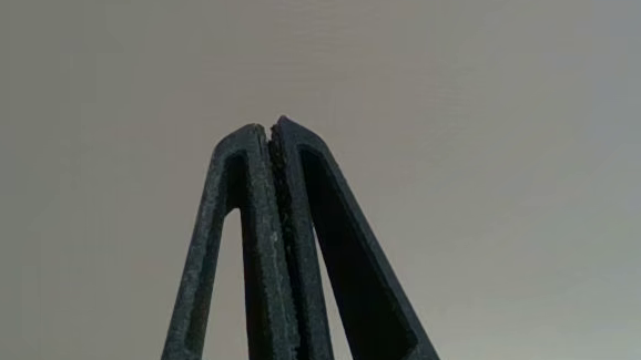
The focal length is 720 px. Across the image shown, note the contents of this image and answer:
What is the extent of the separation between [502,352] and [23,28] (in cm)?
58.2

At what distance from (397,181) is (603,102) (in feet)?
0.58

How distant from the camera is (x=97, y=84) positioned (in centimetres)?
62.7

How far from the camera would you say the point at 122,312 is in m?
0.80

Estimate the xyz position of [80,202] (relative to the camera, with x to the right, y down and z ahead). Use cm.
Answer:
(-24.1, 2.3, 70.9)

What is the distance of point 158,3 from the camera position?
1.896 feet

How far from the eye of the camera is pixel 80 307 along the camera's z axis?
805mm

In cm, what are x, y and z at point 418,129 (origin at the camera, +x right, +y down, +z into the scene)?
(8.2, -4.3, 63.9)

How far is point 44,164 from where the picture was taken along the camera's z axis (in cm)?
68.5

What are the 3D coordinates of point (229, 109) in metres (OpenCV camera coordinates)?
(-0.080, -0.062, 0.635)

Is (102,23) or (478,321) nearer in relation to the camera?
(102,23)

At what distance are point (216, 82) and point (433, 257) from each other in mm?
274

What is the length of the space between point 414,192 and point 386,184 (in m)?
0.03

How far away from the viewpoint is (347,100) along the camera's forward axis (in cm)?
62.5

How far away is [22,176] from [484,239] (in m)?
0.45

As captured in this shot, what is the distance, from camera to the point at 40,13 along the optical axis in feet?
1.93

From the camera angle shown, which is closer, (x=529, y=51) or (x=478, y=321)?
(x=529, y=51)

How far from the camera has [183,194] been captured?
692mm

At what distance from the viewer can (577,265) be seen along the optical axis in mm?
723

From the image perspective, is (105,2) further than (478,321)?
No

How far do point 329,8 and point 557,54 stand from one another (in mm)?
178
